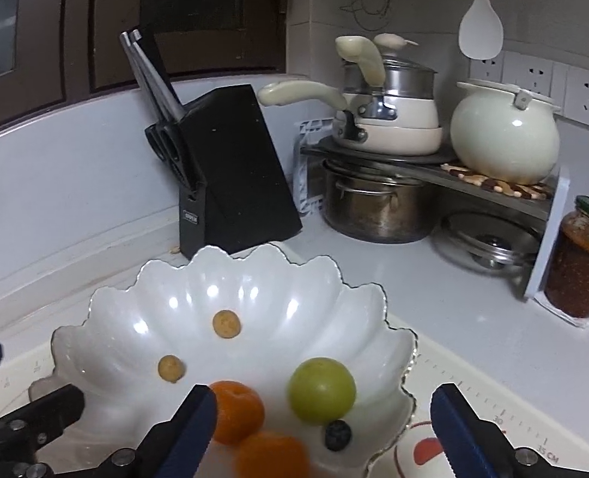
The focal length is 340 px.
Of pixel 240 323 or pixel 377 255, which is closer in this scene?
pixel 240 323

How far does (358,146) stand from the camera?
1.528 ft

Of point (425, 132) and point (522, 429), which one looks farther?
point (425, 132)

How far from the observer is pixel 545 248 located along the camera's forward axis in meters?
0.304

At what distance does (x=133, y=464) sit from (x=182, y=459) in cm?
1.7

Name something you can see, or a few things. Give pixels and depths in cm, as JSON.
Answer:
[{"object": "white scalloped bowl", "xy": [117, 358], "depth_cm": 26.2}, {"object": "red sauce jar", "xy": [586, 261], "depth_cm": 28.5}]

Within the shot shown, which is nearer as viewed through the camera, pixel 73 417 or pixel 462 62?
pixel 73 417

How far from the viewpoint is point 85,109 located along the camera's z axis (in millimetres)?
359

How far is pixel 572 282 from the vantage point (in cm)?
30.6

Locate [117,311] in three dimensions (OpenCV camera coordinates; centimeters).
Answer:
(-17.0, 6.2, 28.3)

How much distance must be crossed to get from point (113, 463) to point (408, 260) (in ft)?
1.459

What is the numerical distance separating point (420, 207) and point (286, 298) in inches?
10.71

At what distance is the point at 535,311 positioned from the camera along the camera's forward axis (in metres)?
0.337

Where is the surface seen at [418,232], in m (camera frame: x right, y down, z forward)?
(0.190, -0.014, 0.496)

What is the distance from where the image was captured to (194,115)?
13.84 inches

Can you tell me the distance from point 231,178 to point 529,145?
0.371 metres

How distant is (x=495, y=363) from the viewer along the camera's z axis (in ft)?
0.883

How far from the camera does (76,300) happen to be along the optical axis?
387 millimetres
